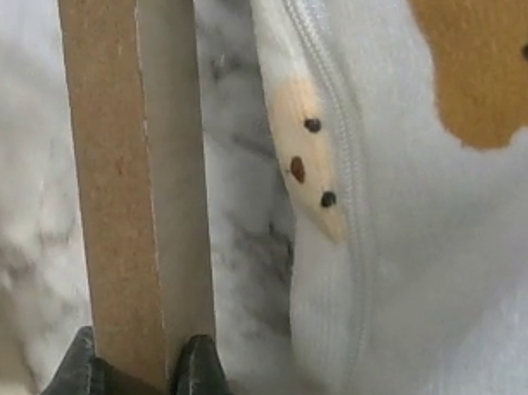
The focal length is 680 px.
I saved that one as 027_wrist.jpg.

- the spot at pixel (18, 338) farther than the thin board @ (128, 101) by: 6.1 inches
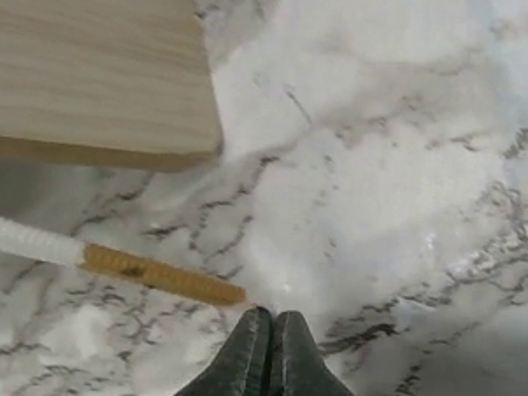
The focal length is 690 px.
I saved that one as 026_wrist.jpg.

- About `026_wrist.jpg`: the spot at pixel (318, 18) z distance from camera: 6.5 inches
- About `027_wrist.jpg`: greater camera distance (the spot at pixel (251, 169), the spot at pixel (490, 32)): the spot at pixel (251, 169)
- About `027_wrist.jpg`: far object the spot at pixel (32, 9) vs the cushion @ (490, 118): the spot at pixel (32, 9)
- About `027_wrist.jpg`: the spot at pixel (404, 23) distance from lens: 7.4 inches
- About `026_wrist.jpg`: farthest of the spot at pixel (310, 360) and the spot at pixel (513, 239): the spot at pixel (513, 239)
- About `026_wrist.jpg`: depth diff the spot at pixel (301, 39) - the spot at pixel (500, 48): 1.2 inches
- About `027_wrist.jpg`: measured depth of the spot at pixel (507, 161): 7.3 inches
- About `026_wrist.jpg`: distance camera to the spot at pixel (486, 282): 5.4 inches
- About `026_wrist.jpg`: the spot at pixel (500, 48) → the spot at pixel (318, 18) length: 1.8 inches
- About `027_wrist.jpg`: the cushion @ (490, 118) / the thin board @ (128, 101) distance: 4.2 inches
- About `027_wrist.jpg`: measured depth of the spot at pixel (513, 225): 7.2 inches
